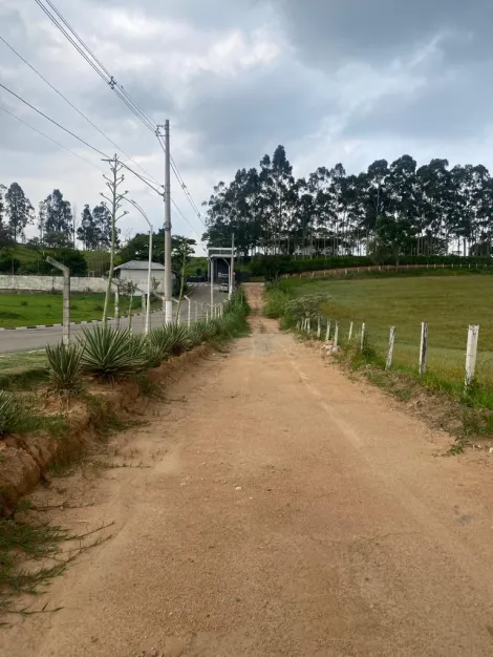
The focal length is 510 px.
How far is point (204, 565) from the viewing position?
12.0ft

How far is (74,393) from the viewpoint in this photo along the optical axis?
7.22m

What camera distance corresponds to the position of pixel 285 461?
6.06m

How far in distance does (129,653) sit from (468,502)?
11.3 feet

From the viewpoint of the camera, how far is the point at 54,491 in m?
4.94

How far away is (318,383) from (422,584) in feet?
28.2

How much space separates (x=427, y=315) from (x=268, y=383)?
1190 inches

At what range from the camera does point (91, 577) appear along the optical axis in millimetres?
3508

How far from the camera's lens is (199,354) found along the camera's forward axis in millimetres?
16609

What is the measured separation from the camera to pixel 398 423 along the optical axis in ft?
26.3

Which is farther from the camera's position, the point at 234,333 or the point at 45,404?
the point at 234,333

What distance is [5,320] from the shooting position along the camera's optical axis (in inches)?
1184

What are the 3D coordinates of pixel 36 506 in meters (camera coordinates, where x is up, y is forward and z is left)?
(-1.59, 4.53, 1.88)

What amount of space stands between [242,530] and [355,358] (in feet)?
35.2

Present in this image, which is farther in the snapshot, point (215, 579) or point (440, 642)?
point (215, 579)

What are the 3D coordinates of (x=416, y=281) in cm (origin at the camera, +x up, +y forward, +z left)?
(604, 6569, -2207)

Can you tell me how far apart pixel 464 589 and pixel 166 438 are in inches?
180

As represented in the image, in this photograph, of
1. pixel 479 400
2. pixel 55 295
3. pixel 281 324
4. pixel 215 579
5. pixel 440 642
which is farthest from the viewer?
pixel 55 295

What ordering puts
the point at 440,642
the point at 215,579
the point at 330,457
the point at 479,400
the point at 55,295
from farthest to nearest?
1. the point at 55,295
2. the point at 479,400
3. the point at 330,457
4. the point at 215,579
5. the point at 440,642

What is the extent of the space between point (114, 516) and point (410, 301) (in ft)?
152

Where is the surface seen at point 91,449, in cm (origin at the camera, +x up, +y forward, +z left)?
(-150, 627, 191)

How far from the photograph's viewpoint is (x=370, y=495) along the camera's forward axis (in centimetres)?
498

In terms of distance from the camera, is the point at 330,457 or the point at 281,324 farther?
the point at 281,324
